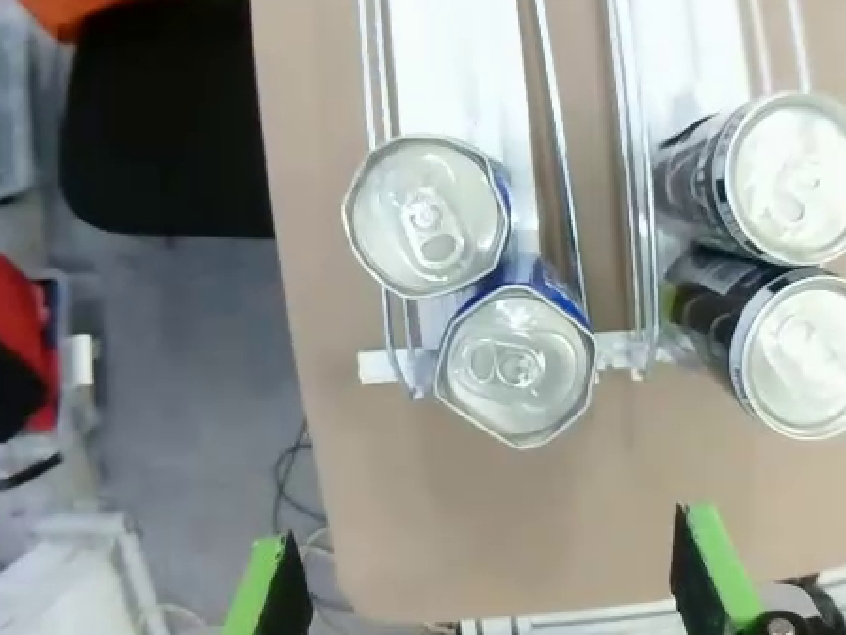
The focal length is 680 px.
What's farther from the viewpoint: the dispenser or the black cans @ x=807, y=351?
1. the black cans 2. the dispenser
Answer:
2
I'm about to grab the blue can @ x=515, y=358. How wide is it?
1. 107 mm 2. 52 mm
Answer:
2
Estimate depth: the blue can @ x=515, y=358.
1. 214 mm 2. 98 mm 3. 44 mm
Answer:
1
